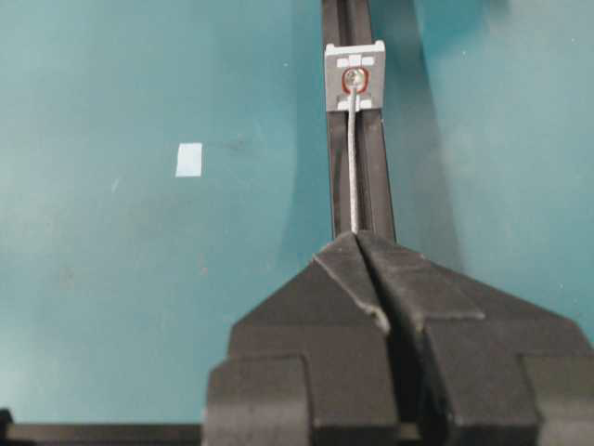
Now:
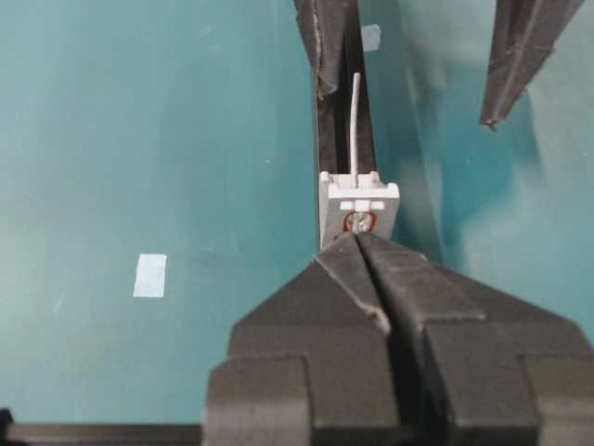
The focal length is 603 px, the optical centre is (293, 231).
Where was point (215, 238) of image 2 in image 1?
[243, 127]
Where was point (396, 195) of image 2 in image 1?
[382, 49]
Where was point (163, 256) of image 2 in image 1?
[199, 145]
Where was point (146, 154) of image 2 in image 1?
[180, 65]
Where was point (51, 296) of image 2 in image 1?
[108, 181]
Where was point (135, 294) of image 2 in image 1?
[177, 174]
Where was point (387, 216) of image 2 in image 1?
[377, 71]
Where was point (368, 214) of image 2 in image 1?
[361, 69]
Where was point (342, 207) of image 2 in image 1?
[339, 65]
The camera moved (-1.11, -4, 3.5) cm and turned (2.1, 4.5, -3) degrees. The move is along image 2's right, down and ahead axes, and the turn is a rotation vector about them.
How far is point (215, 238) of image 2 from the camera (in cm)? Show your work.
Same point in image 1: (243, 127)
Lens distortion: small
With the camera's turn undone = (243, 127) rotated by (-2.1, -4.5, 3) degrees = (200, 145)
Shift in y = 145 - 238 = -93 px
Pixels from centre = 145 - 231 = -86 px
Depth = (focal length * move down - pixels from centre * move ahead) / shift = (603 * (-4) - (-86) * 3.5) / (-93) = (-2412 - (-301)) / (-93) = -2111 / (-93) = 22.7 cm
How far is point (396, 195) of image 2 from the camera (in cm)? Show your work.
Same point in image 1: (382, 49)
Lens distortion: small
With the camera's turn undone = (382, 49) rotated by (-2.1, -4.5, 3) degrees = (342, 78)
Shift in y = 78 - 195 = -117 px
Pixels from centre = 78 - 231 = -153 px
Depth = (focal length * move down - pixels from centre * move ahead) / shift = (603 * (-4) - (-153) * 3.5) / (-117) = (-2412 - (-535.5)) / (-117) = -1876.5 / (-117) = 16.0 cm
